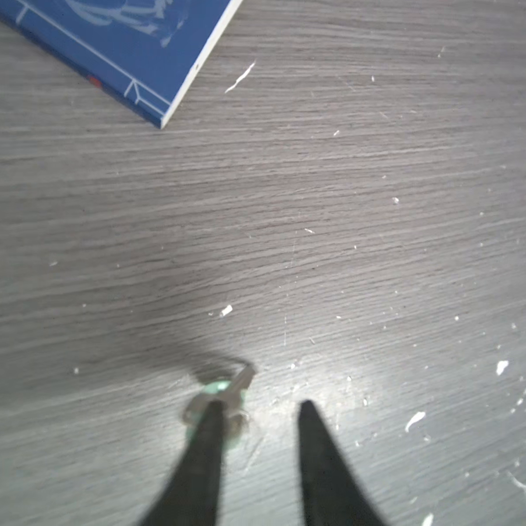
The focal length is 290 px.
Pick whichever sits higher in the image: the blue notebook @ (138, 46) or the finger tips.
The blue notebook @ (138, 46).

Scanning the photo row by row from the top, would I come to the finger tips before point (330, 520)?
Yes.

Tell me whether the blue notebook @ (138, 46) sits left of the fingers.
Yes.

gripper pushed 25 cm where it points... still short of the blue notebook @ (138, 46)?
No.

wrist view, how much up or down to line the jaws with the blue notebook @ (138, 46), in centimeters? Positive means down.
-10.6

